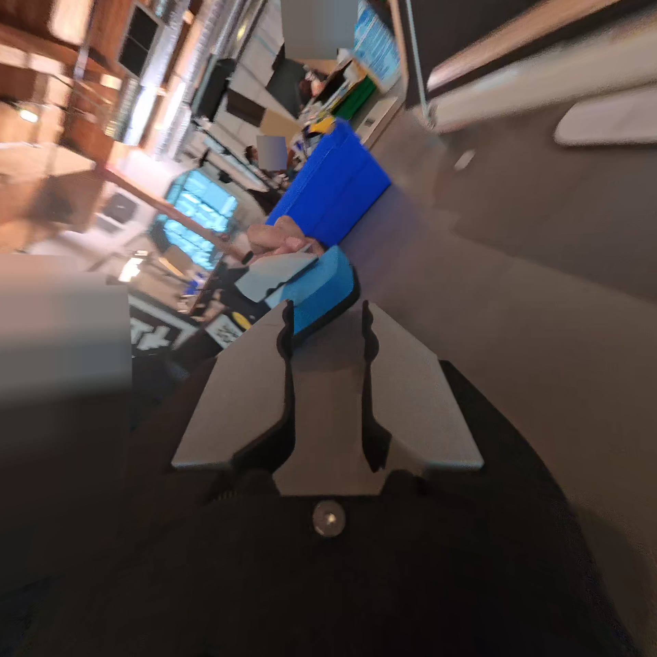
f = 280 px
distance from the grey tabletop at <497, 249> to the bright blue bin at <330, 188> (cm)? 28.7
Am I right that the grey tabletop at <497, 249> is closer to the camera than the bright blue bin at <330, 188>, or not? Yes.
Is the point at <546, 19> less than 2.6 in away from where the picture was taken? No.
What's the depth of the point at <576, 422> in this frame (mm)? 122
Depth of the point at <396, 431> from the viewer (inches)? 2.7
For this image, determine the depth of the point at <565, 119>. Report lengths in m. 0.205
